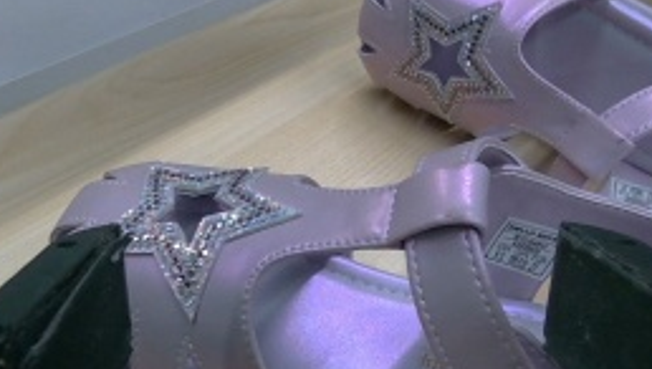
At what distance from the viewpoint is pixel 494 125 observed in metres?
0.208

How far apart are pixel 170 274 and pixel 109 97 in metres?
0.142

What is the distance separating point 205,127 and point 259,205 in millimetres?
108

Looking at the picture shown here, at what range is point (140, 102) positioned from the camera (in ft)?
0.766

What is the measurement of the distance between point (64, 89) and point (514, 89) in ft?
0.600

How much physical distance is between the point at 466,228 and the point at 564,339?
24 mm

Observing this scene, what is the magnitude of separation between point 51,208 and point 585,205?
0.167 m

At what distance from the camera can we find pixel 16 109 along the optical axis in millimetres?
222

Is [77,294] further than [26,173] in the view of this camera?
No

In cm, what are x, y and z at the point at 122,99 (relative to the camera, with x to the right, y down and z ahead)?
(-8.8, -3.6, 23.3)

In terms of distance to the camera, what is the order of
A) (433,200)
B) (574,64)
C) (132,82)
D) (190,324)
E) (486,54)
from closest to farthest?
(433,200)
(190,324)
(486,54)
(574,64)
(132,82)

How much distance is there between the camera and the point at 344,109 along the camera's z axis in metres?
0.244

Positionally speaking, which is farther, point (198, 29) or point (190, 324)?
point (198, 29)

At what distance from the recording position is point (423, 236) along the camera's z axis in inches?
3.71

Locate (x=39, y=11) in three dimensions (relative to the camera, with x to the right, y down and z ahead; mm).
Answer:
(-139, -84, 261)

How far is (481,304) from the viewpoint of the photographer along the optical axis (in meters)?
0.090

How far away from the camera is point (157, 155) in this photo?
212 millimetres

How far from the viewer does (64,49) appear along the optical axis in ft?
0.791

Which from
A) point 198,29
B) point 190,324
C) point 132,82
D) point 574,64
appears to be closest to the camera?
point 190,324

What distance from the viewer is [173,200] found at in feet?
0.445

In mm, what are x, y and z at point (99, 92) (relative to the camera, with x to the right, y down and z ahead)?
(-98, -40, 235)

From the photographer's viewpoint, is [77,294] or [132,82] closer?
[77,294]

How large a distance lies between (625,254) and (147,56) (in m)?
0.227
